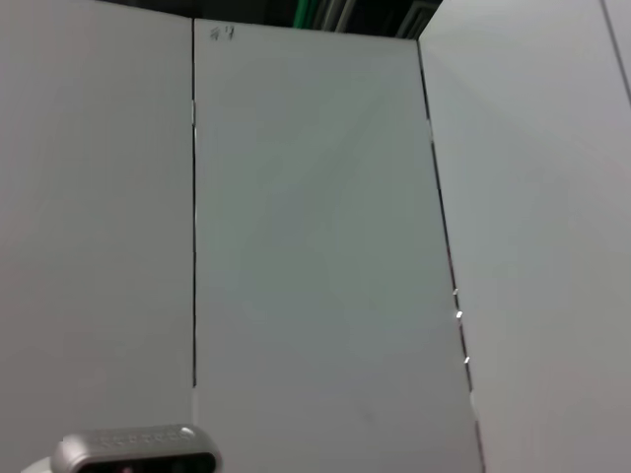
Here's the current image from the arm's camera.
**is the surface at column 303, row 410 behind the surface at column 555, row 87 depth-wise
Return a boolean.**
true

**From the camera, how far is the surface at column 307, row 252 (cm)?**
83.0

**How much distance separates the camera from the surface at column 447, row 313 (cm)?**
85.7

**What's the depth of the surface at column 549, row 77 in this frame (cm)?**
67.5

**Please tell me the depth of the surface at column 513, row 104 as seen from the camera. (Unit: cm)**
74.4

**Determine whether the surface at column 388, row 342 is located at a distance greater than 41 cm from the camera. Return a boolean.**
true

